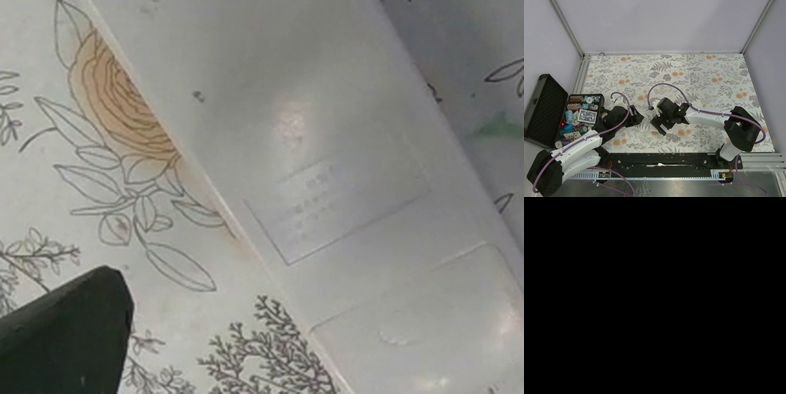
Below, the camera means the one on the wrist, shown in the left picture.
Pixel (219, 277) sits 205 millimetres from the camera.
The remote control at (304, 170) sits 171 millimetres from the camera.
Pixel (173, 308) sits 211 millimetres from the camera.
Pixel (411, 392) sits 184 millimetres from the camera.
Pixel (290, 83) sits 164 millimetres from the camera.
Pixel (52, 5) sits 189 millimetres from the camera.
